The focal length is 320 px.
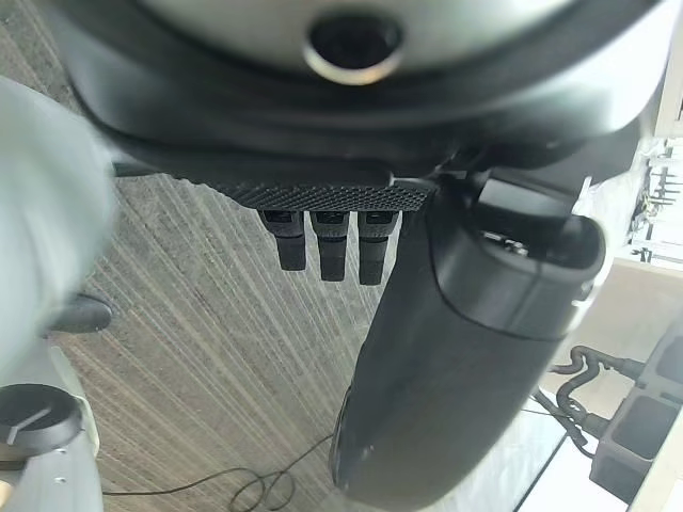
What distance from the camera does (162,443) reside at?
2.385ft

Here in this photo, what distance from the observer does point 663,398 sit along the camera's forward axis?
95.3cm

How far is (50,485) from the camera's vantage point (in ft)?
0.915

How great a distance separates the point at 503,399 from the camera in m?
0.068

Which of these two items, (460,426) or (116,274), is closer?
(460,426)

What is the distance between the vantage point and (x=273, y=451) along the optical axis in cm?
95.6

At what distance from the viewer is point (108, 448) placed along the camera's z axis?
0.656 metres

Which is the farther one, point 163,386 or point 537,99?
point 163,386

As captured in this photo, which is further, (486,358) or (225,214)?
(225,214)

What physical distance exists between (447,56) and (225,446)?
0.998m

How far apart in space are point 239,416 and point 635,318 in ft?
5.382

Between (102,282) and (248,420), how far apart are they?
506mm

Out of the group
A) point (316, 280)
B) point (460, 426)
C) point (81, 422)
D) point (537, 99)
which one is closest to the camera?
point (537, 99)

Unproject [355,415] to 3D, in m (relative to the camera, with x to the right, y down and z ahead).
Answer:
(0.000, 0.039, 0.085)

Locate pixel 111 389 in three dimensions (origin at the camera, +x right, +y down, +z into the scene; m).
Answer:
(-0.480, 0.235, 0.630)

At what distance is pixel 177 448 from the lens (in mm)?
755

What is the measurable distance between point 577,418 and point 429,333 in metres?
1.368

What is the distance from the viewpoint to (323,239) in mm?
154

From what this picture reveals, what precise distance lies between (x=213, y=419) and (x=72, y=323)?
1.331 feet

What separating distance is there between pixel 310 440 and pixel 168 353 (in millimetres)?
578

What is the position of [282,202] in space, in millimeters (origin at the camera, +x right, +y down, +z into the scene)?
(-21, -19, 92)

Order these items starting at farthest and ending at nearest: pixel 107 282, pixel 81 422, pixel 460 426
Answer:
pixel 107 282 > pixel 81 422 > pixel 460 426

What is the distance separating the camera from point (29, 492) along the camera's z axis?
0.267 m
